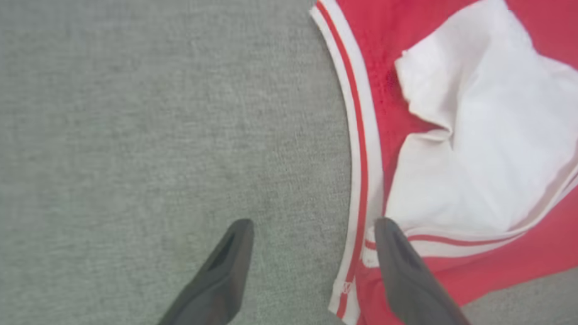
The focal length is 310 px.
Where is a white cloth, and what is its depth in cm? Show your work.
Position in the image: (516, 108)
Opposite edges: (394, 64), (555, 202)
Size in the image = √((555 − 394)² + (202 − 64)²) = 212 px
Real size ≈ 10.3 cm
Depth = focal length × real size / size in the image = 310 × 10.3 / 212 = 15.1 cm
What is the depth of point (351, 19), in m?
0.149
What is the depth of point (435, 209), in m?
0.133
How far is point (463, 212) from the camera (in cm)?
13.4
